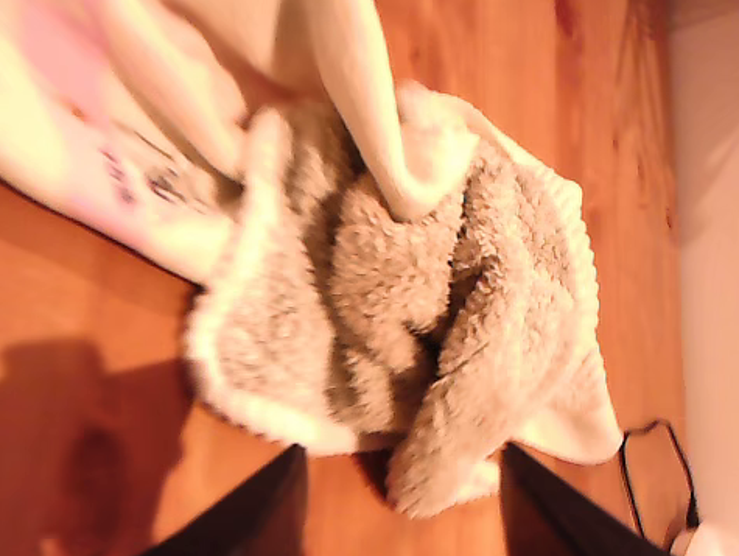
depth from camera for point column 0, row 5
7 inches or so.
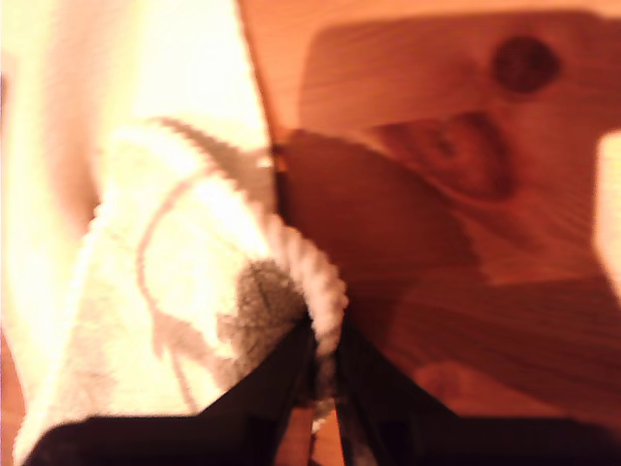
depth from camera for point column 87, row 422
2 inches or so.
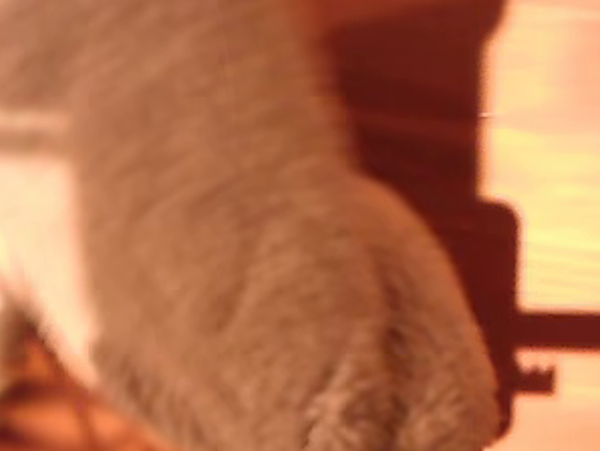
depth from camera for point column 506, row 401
10 inches or so.
